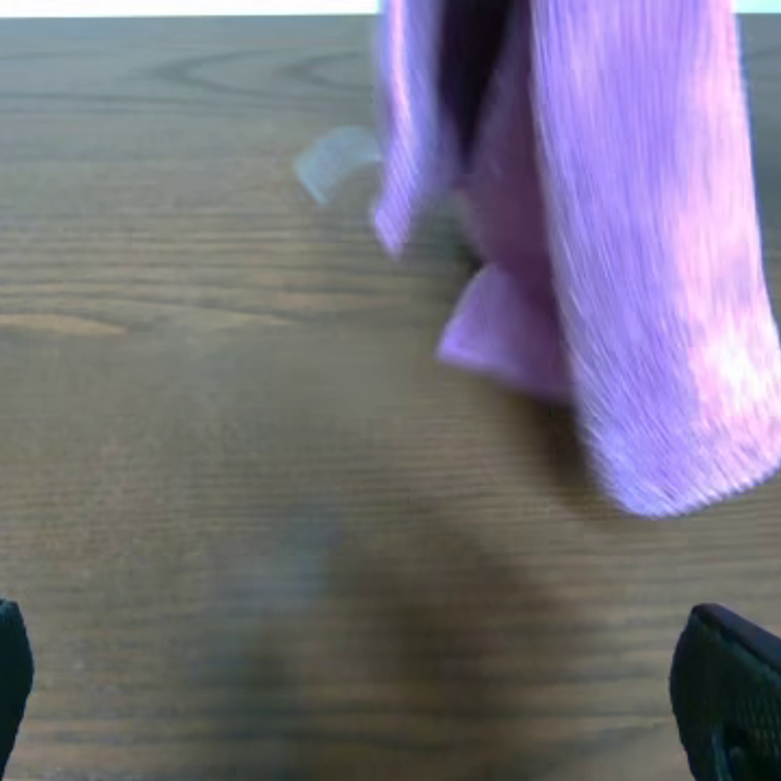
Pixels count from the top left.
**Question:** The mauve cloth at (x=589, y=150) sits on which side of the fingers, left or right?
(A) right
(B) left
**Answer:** A

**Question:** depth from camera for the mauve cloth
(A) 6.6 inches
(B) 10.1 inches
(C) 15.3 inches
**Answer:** A

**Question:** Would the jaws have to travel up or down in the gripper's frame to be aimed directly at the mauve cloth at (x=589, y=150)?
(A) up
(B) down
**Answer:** A

